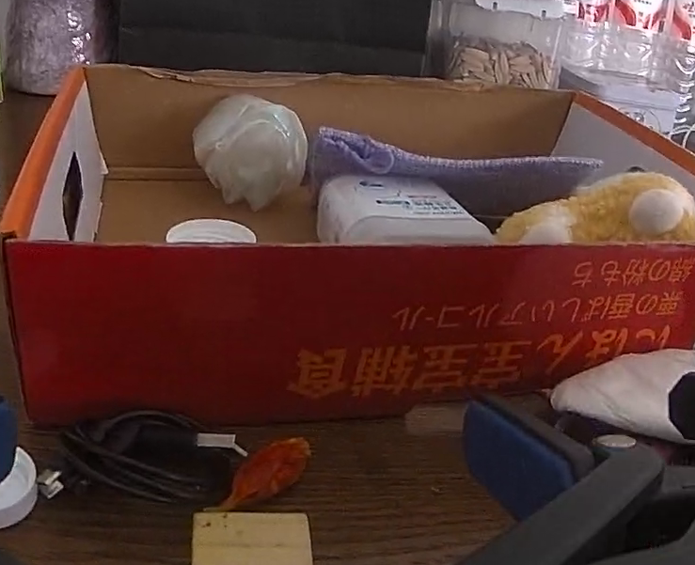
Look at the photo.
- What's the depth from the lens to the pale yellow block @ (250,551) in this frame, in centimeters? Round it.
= 17
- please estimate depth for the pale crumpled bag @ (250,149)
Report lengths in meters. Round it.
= 0.35
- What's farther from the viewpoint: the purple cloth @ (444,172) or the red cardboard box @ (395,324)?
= purple cloth
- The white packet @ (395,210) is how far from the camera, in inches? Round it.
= 12
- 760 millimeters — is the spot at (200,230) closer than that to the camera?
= Yes
